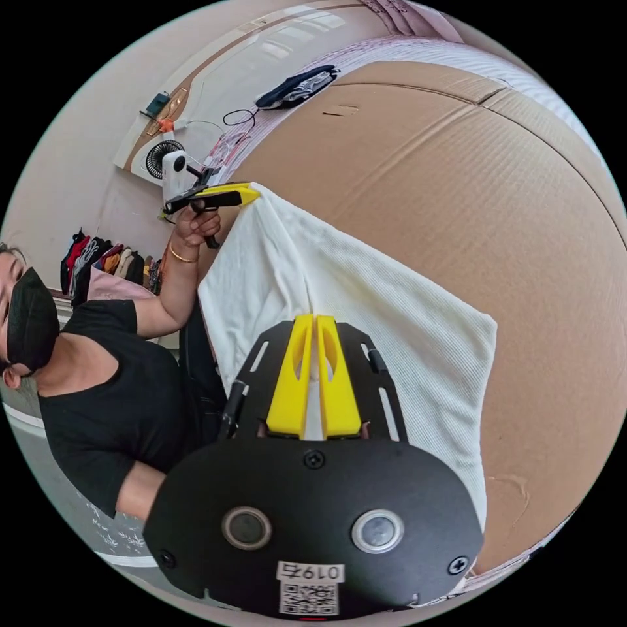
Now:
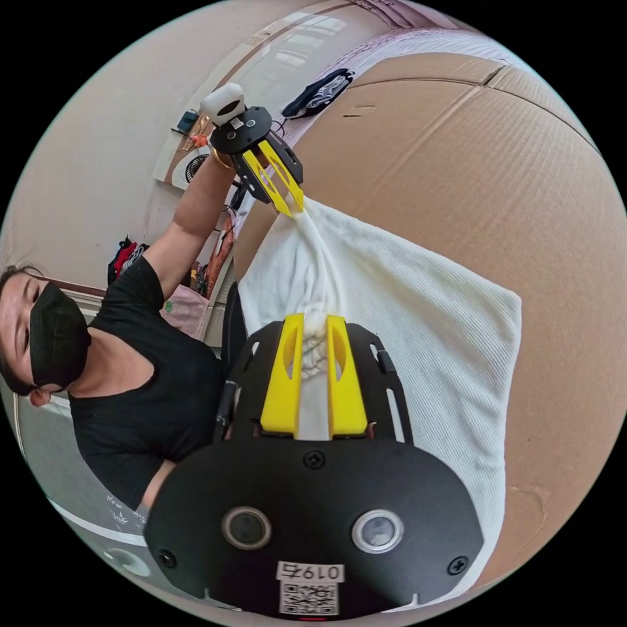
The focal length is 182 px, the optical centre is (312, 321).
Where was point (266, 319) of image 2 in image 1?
[232, 325]
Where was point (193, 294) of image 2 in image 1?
[146, 293]
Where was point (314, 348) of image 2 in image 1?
hidden
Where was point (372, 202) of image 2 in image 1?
[350, 210]
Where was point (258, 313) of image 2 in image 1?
[221, 319]
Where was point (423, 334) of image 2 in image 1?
[403, 351]
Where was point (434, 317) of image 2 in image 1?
[415, 336]
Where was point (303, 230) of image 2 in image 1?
[272, 234]
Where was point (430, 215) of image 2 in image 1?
[411, 232]
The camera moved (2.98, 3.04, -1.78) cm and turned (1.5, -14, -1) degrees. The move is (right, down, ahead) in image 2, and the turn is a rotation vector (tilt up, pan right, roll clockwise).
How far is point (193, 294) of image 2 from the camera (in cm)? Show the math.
In image 1: (146, 293)
Lens distortion: too large to triangulate
Depth: about 162.7 cm
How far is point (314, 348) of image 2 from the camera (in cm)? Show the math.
In image 1: hidden, so can't triangulate
Depth: about 28.8 cm
